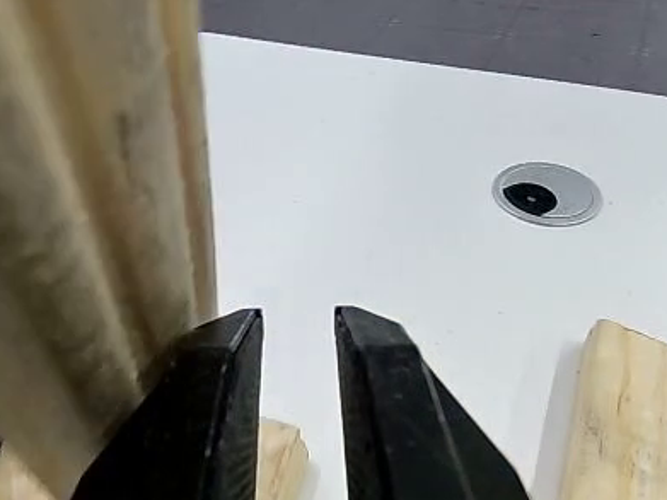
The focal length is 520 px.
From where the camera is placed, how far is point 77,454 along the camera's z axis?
72 mm

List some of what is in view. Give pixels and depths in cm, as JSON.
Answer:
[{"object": "round grommet", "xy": [545, 191], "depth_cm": 31.2}]

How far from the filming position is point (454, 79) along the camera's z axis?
0.41 m

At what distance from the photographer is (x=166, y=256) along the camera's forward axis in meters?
0.07

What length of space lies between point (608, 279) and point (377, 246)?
0.373ft

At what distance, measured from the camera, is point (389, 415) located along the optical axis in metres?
0.06

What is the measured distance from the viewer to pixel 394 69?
1.414 ft

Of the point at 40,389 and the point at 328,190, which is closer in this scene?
the point at 40,389

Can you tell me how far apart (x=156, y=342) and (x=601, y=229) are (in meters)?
0.27

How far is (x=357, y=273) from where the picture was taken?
27.0 centimetres

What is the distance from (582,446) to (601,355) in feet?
0.13

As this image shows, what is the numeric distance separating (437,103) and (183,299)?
1.135ft

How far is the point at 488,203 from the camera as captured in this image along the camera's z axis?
307 mm

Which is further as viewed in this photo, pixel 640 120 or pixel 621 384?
pixel 640 120

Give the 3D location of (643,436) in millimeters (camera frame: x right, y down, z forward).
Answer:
(108, 65, 183)

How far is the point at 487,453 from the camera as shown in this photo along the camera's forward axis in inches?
2.42

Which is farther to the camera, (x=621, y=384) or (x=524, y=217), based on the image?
(x=524, y=217)

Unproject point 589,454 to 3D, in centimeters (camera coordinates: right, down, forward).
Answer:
(8.9, 7.2, 18.2)
